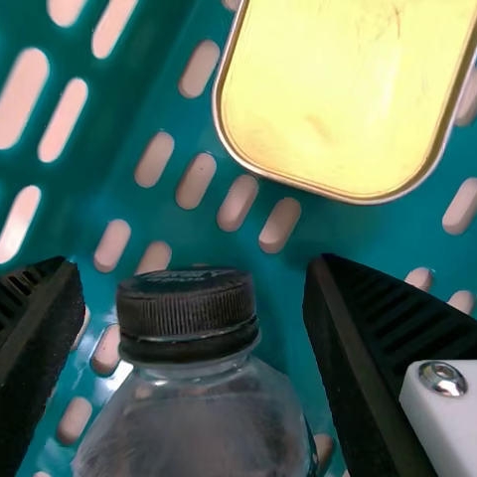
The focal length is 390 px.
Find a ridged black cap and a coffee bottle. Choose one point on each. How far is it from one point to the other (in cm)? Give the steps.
Ridged black cap: at (186, 309), depth ~ 9.4 cm
Coffee bottle: at (196, 428), depth ~ 9.3 cm
Offset across the image ~ 2.9 cm
Depth offset = 9.4 - 9.3 = 0.1 cm
Total distance = sqrt(offset across the image**2 + depth offset**2) = sqrt(2.9**2 + 0.1**2) = 2.9 cm
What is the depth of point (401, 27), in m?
0.09
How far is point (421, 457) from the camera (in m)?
0.06
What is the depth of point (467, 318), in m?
0.09
